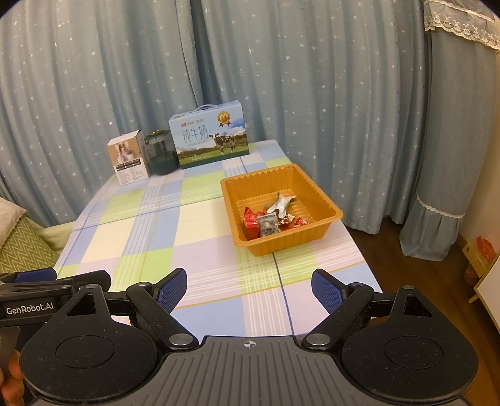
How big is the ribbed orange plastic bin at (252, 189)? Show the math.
Actual size ≈ 21.5 cm
Edges: (229, 220), (327, 197)
Size in the image = √((327 - 229)² + (220 - 197)²) = 101 px
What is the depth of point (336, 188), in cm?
139.0
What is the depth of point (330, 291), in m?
0.103
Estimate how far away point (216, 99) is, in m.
0.966
